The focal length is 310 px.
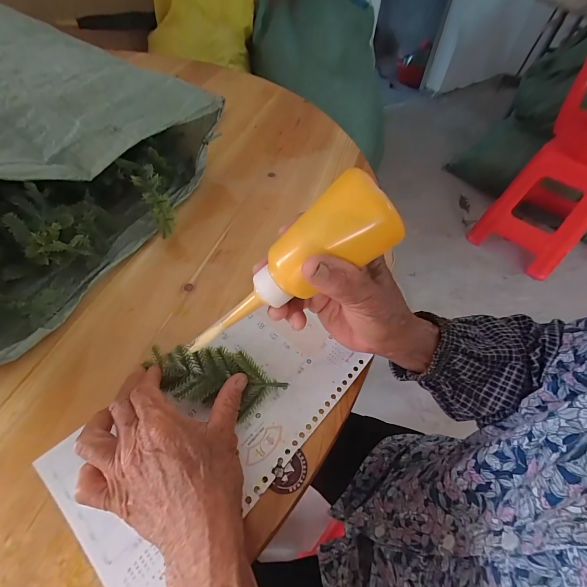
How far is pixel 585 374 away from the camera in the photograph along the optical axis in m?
0.230

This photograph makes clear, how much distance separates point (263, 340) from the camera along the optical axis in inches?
11.98

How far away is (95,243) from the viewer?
1.151 feet

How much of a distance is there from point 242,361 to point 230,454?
0.263 ft

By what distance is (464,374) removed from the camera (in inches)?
10.65

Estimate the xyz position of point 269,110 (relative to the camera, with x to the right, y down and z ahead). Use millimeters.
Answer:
(-44, -332, 564)

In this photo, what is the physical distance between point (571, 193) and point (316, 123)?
1174mm

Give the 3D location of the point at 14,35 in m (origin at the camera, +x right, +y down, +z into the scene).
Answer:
(-0.319, -0.295, 0.354)

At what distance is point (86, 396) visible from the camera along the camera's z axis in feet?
0.898

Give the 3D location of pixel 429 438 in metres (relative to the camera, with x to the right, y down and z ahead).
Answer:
(0.187, 0.200, 0.428)

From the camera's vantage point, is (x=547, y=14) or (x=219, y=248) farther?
(x=547, y=14)

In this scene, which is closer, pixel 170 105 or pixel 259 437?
pixel 259 437

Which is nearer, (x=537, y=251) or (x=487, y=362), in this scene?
(x=487, y=362)

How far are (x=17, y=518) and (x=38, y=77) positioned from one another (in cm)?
42.6

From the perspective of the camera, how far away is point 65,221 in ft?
1.029

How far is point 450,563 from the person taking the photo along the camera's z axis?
269 mm

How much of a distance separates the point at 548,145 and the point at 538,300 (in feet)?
1.857

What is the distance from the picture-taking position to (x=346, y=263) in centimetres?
19.2

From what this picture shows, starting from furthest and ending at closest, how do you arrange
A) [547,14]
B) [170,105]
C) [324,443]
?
1. [547,14]
2. [170,105]
3. [324,443]

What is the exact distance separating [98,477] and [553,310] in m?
1.500

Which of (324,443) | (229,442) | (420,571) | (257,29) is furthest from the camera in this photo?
(257,29)

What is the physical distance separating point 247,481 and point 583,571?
0.648ft

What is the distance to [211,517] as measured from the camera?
0.591 feet
